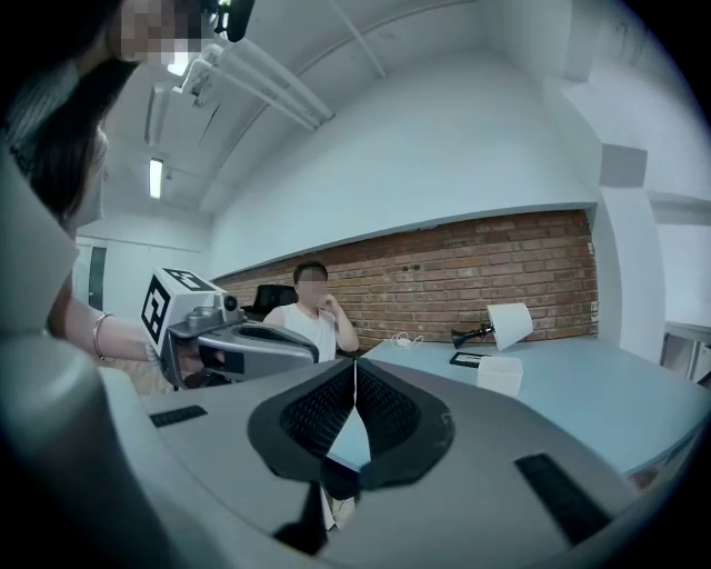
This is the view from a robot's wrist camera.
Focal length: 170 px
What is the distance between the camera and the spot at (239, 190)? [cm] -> 237.6 cm
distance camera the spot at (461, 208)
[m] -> 0.714 m
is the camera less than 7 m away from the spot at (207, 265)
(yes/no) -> yes
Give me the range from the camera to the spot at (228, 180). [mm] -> 2287 mm
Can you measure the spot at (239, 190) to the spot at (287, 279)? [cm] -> 216.4 cm
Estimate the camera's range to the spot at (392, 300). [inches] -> 40.5 in
